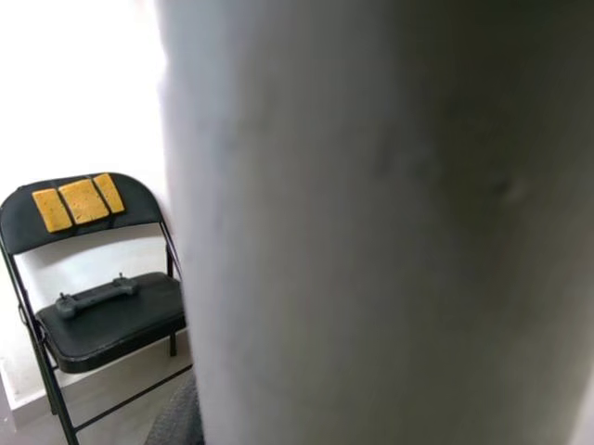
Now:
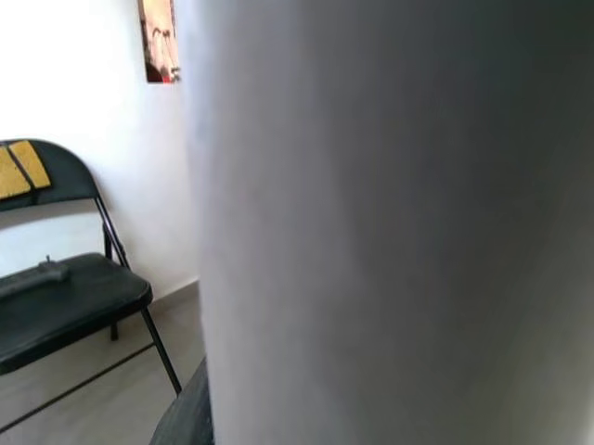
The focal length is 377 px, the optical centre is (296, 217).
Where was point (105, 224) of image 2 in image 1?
[168, 246]
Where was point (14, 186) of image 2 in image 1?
[96, 212]
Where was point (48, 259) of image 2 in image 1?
[121, 275]
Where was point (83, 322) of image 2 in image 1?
[151, 329]
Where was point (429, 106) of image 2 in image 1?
out of view
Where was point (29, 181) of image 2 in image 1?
[107, 207]
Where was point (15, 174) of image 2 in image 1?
[97, 202]
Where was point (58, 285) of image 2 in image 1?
[129, 297]
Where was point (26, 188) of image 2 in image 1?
[105, 213]
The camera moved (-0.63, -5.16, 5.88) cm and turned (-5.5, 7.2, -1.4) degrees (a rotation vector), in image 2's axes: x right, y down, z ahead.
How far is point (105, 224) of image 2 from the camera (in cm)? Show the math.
In image 1: (168, 246)
Lens distortion: small
Without the rotation = (168, 246) rotated by (5.5, -7.2, 1.4) degrees = (113, 206)
Shift in y = 206 - 224 = -18 px
Pixels from centre = 206 - 217 = -11 px
Depth = (focal length × move down - pixels from centre × move ahead) / shift = (377 × (-5.16) - (-11) × 5.88) / (-18) = (-1945.32 - (-64.68)) / (-18) = -1880.64 / (-18) = 104.5 cm
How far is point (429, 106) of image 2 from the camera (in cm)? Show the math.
In image 1: out of view, so can't triangulate
Depth ≈ 3.0 cm
